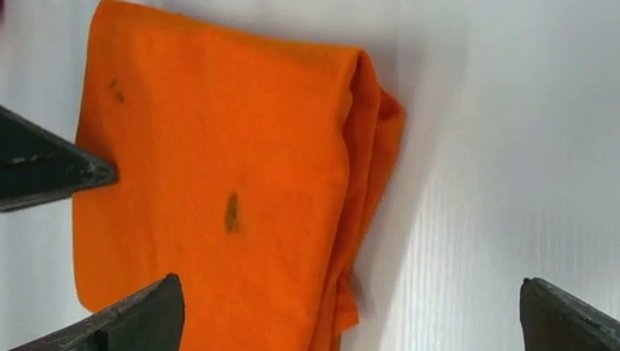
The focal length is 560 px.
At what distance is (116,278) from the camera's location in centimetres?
37.8

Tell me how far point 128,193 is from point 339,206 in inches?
6.71

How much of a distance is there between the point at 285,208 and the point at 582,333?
0.587 feet

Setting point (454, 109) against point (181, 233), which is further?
point (181, 233)

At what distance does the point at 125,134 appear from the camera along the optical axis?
0.359 m

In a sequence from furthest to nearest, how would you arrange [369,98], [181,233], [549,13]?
[181,233], [369,98], [549,13]

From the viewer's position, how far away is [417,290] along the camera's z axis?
0.255 metres

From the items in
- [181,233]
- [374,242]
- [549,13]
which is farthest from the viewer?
[181,233]

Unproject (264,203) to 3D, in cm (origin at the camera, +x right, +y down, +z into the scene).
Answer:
(-2.2, 1.4, 27.8)

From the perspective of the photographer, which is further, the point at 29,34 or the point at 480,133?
the point at 29,34

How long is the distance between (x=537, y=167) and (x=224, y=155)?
158 millimetres

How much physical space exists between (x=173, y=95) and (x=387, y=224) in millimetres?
145

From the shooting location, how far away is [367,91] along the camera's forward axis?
245 millimetres

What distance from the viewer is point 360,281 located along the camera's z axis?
0.278m

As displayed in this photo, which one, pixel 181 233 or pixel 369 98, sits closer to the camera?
pixel 369 98

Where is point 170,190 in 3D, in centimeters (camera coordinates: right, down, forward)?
(-8.0, 0.9, 33.5)

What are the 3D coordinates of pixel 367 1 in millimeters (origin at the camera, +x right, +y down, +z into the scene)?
(29, -85, 281)

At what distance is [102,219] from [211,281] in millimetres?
117

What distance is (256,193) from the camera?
0.282 metres

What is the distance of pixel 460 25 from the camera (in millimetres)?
246

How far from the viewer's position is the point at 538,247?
0.218 meters

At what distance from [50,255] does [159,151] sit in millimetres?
232

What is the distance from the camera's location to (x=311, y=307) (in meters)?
0.255
